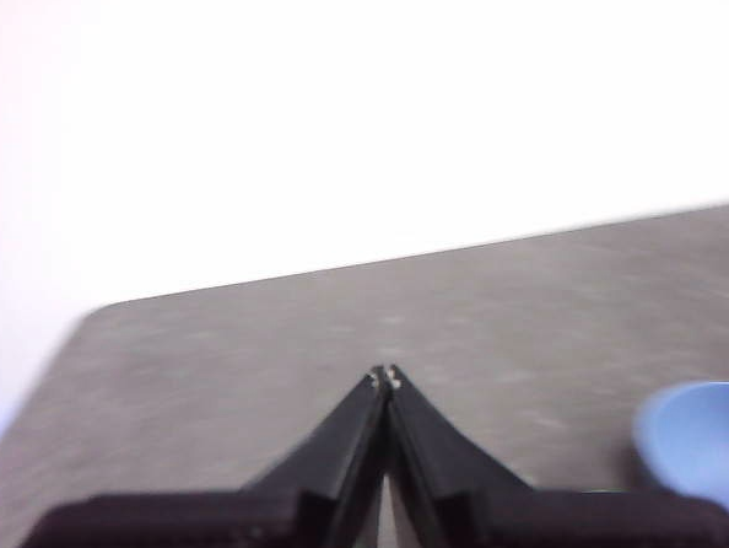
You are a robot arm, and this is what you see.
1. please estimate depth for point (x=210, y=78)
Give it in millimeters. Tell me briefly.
Point (x=210, y=78) sits about 735mm away.
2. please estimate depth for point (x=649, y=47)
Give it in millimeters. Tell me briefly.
Point (x=649, y=47) sits about 806mm away.
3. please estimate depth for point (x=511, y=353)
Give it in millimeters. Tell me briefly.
Point (x=511, y=353) sits about 613mm away.
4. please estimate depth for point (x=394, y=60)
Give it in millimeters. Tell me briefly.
Point (x=394, y=60) sits about 758mm away.
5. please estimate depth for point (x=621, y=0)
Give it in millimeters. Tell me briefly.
Point (x=621, y=0) sits about 770mm away.
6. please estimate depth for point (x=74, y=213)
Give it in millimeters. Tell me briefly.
Point (x=74, y=213) sits about 785mm away.
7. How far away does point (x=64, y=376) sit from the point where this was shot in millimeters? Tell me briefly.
Depth: 691mm.
